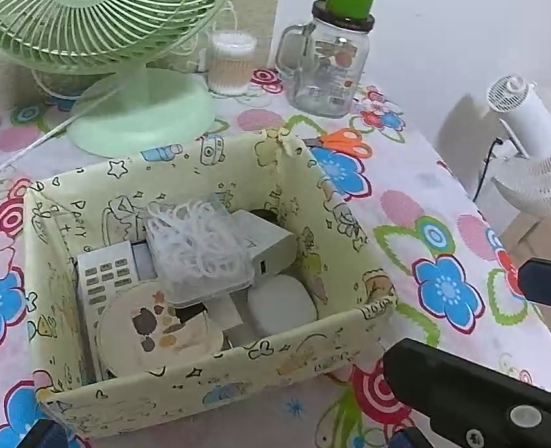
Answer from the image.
<question>Judging by depth only, is pixel [409, 273] nearer to the viewer than pixel [471, 187]?
(A) No
(B) Yes</question>
<answer>(B) Yes</answer>
<question>Pixel [81, 150] — depth?
(A) 39.1 cm
(B) 79.5 cm
(C) 161.5 cm
(D) 328.1 cm</question>
<answer>(A) 39.1 cm</answer>
<question>Taking depth into account, what's the distance between pixel [133, 420] and pixel [166, 165]?
(A) 8.9 cm
(B) 16.8 cm
(C) 4.7 cm
(D) 31.7 cm</question>
<answer>(B) 16.8 cm</answer>
<question>Order pixel [47, 253] and pixel [166, 165] by distance to the camera: which is closest?
(A) pixel [166, 165]
(B) pixel [47, 253]</question>
<answer>(B) pixel [47, 253]</answer>
<question>ok so pixel [528, 219] and pixel [133, 420], which one is further away from the camera in this shot
(A) pixel [528, 219]
(B) pixel [133, 420]</question>
<answer>(A) pixel [528, 219]</answer>
